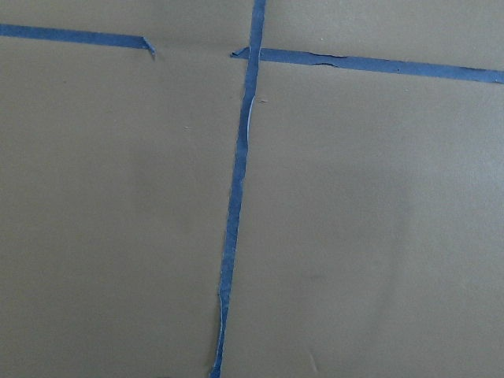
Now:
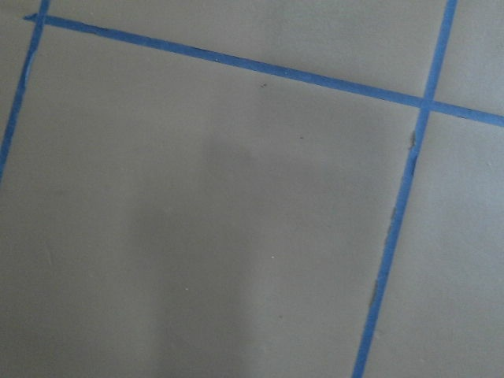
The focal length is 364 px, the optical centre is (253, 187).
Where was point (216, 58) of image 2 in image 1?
[496, 79]
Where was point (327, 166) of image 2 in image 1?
out of view
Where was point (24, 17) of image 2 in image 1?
[232, 54]
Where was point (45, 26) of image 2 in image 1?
[261, 62]
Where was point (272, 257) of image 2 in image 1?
out of view
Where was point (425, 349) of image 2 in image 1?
out of view
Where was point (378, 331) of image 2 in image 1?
out of view
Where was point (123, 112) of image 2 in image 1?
[382, 162]
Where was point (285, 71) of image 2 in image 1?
out of view
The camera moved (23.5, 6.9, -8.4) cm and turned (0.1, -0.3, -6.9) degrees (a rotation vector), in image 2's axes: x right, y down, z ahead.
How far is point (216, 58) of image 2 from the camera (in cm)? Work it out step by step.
Same point in image 1: (496, 79)
Lens distortion: small
Corrected for the turn = (496, 79) rotated by (-0.1, 0.3, 6.9) degrees = (510, 109)
Shift in x = 510 - 216 = 294 px
Pixels from centre = 510 - 253 = 257 px
Depth = (focal length * move right - pixels from centre * move ahead) / shift = (364 * 23.5 - 257 * (-8.4)) / 294 = (8554 - (-2158.8)) / 294 = 10712.8 / 294 = 36.4 cm
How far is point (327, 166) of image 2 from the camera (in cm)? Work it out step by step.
Same point in image 1: out of view, so can't triangulate
Estimated depth ~ 35.7 cm
